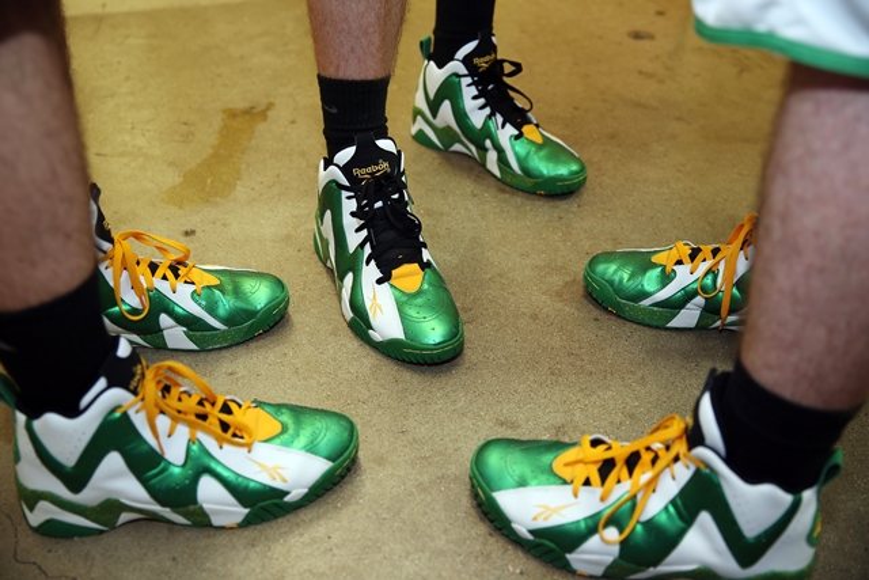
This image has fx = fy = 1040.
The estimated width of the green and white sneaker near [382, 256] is 10 cm.
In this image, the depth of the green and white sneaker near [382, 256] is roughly 115 cm.
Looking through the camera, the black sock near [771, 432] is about 82 cm away.
